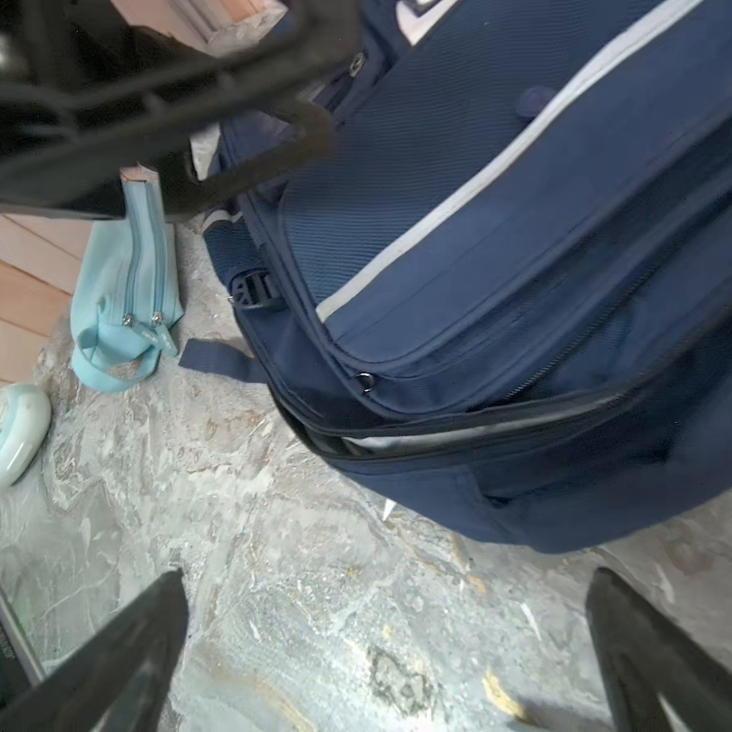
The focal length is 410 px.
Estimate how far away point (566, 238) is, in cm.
15.7
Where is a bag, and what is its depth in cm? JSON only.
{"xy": [125, 303], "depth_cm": 36.6}
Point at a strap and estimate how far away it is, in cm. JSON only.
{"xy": [211, 357], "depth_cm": 33.8}
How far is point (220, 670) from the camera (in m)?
0.242
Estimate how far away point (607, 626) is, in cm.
8.7
